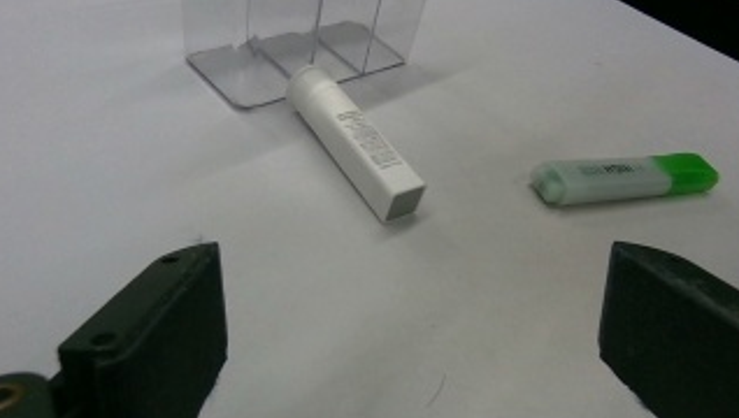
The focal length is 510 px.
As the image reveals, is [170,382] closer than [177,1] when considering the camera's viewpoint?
Yes

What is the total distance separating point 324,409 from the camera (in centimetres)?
16.0

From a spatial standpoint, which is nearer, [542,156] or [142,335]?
[142,335]

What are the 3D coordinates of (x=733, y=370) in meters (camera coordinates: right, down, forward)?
(0.049, 0.022, 0.066)

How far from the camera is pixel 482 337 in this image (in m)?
0.19

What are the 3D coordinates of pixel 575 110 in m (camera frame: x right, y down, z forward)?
(0.137, -0.066, 0.338)

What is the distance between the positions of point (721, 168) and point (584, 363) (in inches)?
8.40

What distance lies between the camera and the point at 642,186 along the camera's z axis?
0.882ft

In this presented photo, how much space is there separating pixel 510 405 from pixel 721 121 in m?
0.32

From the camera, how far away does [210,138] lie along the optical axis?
0.24 metres

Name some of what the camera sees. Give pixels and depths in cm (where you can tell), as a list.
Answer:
- white tube (354, 140): 22.9 cm
- green highlighter (626, 177): 26.6 cm
- clear divided container (312, 15)

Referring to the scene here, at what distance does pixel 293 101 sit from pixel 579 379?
181 mm

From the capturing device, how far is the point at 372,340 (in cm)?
18.2

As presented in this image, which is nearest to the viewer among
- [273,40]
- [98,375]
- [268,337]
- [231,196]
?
[98,375]

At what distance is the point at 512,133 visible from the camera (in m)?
0.30

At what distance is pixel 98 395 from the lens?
6.2 cm

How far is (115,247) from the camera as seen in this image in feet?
0.61

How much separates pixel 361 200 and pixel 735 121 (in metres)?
0.32
